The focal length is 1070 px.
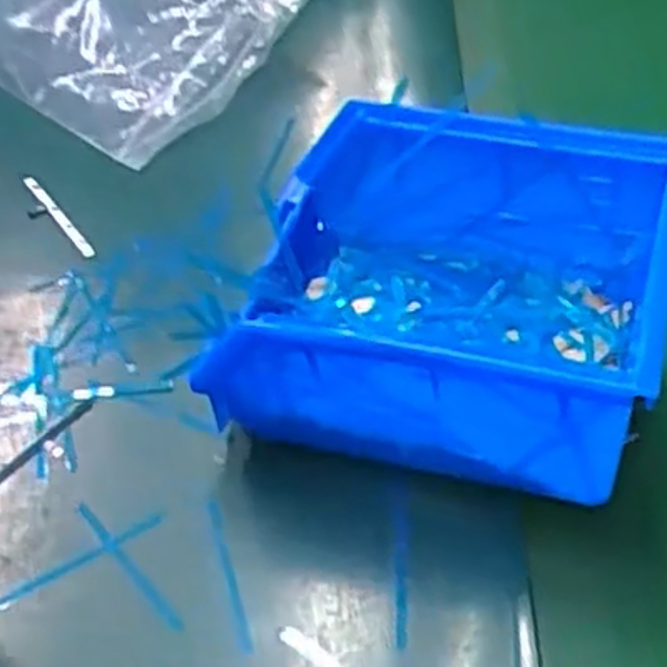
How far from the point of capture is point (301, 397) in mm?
338

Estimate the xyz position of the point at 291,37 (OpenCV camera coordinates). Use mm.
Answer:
(-21, -149, 542)

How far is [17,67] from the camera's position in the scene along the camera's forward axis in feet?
1.724

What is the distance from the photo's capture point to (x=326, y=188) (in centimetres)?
39.7

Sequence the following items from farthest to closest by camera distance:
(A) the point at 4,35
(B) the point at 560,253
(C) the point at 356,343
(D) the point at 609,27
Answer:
1. (D) the point at 609,27
2. (A) the point at 4,35
3. (B) the point at 560,253
4. (C) the point at 356,343

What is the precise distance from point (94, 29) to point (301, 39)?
10.5cm

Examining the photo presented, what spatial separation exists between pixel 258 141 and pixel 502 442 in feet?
0.663

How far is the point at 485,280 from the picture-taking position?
1.268ft

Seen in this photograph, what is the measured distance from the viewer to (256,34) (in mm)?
489

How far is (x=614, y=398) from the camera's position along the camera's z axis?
0.929 feet

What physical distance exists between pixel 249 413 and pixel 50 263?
0.139 m

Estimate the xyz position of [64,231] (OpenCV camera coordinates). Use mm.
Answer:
(-112, -43, 450)

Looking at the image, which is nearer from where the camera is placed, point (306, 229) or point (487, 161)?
point (487, 161)

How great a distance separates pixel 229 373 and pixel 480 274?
10.5 cm

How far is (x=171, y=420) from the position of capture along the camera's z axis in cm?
38.0

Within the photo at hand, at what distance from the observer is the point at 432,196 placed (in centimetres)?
38.2

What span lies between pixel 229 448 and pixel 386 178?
0.110 meters

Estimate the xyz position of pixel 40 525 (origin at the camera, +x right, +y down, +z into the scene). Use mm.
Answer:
(-96, 63, 353)

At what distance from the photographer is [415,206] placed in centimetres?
38.8

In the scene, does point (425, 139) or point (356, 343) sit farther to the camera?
point (425, 139)

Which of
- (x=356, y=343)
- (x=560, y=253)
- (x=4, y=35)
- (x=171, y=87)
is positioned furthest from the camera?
(x=4, y=35)

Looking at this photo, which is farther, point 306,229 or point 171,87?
point 171,87

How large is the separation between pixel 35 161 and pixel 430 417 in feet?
0.824
